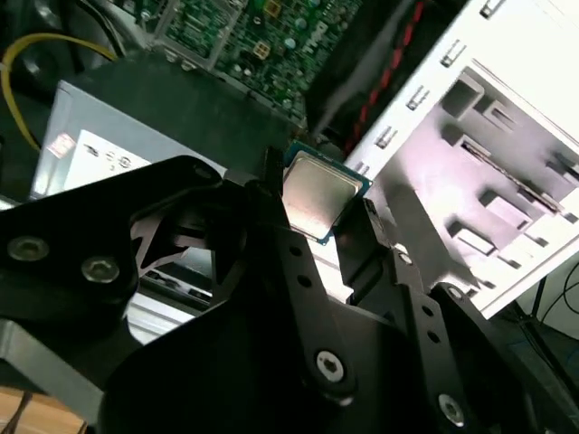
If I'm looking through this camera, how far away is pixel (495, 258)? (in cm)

About 42.8 cm

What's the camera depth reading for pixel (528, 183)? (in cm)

About 36.8 cm

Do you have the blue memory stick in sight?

No

